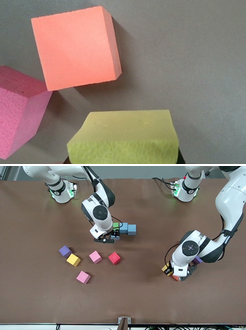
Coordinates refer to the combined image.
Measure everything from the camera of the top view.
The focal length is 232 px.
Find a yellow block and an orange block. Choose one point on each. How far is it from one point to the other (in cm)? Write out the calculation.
Yellow block: pixel (123, 162), depth ≈ 12.2 cm
Orange block: pixel (76, 48), depth ≈ 19.1 cm
Gap in the image plane ≈ 8.1 cm
Depth gap = 19.1 - 12.2 = 6.9 cm
Distance = √(gap in the image plane² + depth gap²) = √(8.1² + 6.9²) = 10.6 cm
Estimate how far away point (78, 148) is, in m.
0.122
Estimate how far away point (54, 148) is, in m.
0.259
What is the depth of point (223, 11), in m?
0.246
